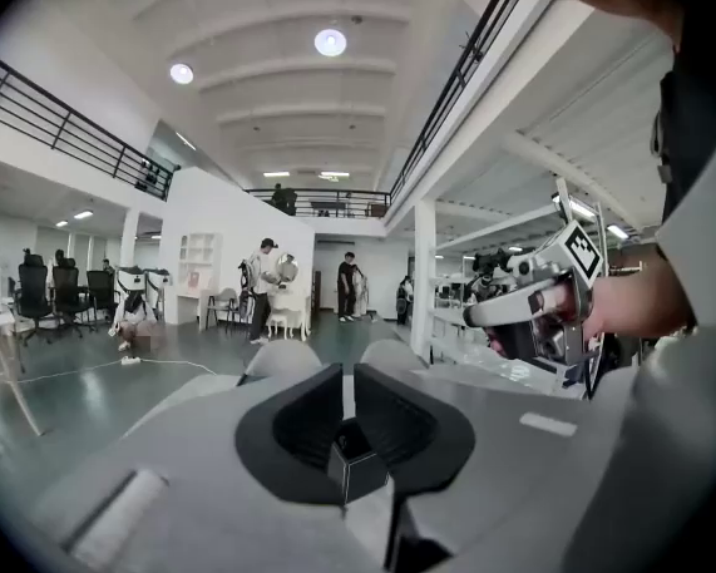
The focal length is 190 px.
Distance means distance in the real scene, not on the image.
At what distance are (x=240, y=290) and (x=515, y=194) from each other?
18.245ft

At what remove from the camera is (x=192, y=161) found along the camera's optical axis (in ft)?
14.935

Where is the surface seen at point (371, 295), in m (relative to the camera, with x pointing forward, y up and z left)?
(6.006, -0.281, -0.440)

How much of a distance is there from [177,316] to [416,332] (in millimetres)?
4486

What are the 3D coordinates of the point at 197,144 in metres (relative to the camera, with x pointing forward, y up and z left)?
(3.700, 4.282, 4.892)

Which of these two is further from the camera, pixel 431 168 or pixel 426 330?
pixel 426 330

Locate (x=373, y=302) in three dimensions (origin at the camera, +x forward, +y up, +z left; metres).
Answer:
(6.023, -0.523, -0.481)

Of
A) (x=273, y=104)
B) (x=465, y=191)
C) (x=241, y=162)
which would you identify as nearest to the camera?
(x=465, y=191)

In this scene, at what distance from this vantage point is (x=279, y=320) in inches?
123.56

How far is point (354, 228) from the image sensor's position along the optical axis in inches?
199.57

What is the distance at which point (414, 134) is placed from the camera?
434.1 centimetres

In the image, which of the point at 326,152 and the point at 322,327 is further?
the point at 326,152

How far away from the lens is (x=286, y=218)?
3.582m

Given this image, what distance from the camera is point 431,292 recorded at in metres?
2.796

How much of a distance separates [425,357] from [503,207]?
10.918 ft

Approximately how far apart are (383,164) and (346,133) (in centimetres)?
173.7

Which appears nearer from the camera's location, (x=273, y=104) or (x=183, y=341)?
(x=183, y=341)

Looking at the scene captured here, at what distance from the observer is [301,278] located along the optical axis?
3.602 meters

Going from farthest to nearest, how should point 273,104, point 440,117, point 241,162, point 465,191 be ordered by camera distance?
point 241,162 → point 273,104 → point 465,191 → point 440,117

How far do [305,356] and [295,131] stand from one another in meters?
7.422

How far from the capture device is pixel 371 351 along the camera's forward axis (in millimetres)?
966

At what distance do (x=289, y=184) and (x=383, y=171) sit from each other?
442.7cm

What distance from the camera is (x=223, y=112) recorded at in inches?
150.93
